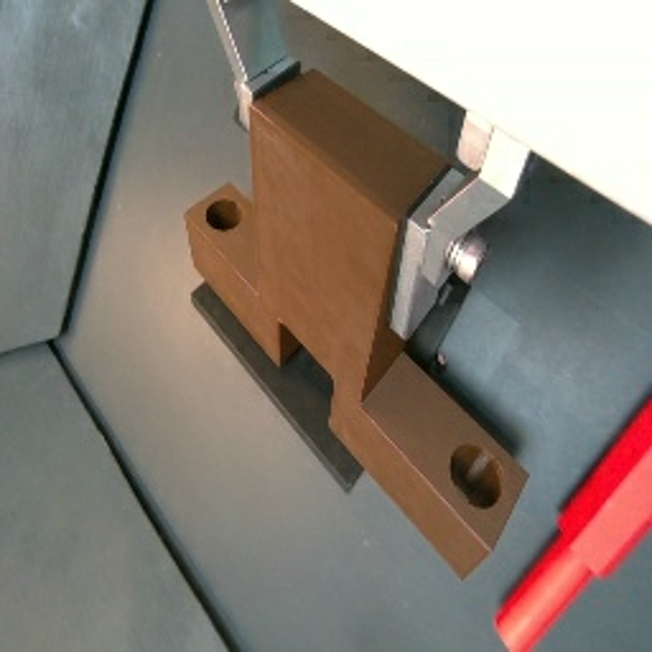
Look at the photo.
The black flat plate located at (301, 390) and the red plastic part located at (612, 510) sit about 0.133 m from each other.
